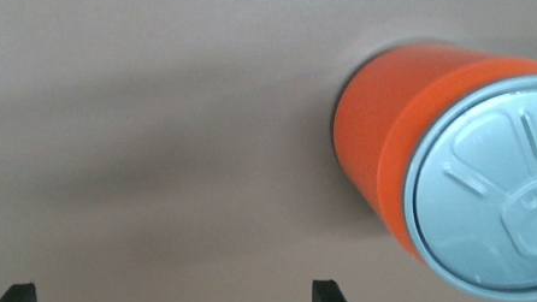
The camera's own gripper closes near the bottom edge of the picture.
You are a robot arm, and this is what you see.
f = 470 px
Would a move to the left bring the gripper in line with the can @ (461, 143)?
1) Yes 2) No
2
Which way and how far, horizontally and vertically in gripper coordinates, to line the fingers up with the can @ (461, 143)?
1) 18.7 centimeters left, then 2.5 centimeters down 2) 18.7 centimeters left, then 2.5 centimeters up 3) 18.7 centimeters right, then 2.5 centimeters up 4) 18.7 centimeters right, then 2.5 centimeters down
3
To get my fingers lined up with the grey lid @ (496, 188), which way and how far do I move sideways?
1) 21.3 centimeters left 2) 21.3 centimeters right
2
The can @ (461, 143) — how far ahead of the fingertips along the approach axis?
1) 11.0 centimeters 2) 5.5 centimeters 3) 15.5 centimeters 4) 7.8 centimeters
3
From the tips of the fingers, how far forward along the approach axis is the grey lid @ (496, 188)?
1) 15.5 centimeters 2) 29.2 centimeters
1
